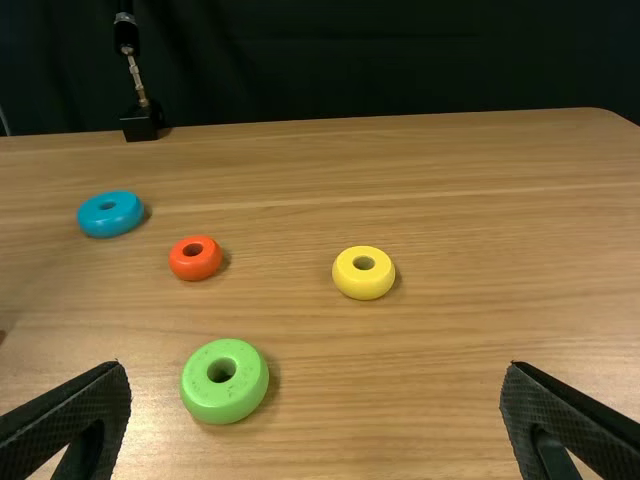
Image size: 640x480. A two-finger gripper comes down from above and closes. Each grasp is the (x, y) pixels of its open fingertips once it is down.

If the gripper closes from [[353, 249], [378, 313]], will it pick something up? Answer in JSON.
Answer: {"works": true}

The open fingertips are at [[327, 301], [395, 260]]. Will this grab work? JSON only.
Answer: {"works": true}

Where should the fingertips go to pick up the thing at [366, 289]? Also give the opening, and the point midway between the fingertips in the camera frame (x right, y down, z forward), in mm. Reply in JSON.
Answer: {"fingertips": [[319, 276], [406, 281]], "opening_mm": 69, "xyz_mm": [39, 30, 311]}

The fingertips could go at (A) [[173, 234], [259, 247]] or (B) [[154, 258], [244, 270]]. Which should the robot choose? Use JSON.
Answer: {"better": "B", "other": "misses"}

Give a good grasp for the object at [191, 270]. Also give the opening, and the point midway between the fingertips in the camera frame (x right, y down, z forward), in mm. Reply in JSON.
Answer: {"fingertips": [[159, 275], [234, 253]], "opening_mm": 65, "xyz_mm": [-99, 20, 334]}

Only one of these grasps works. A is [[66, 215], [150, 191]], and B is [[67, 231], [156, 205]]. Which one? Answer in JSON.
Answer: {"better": "B", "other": "slips"}

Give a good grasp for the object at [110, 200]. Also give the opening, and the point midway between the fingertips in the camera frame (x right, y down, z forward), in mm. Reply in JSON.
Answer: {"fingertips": [[70, 233], [153, 205]], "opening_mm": 82, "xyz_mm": [-204, -24, 394]}

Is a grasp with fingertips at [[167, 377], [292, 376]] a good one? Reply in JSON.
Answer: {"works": true}

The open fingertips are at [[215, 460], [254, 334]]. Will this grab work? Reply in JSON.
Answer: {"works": true}

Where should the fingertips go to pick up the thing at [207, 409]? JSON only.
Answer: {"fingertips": [[167, 413], [283, 364]]}

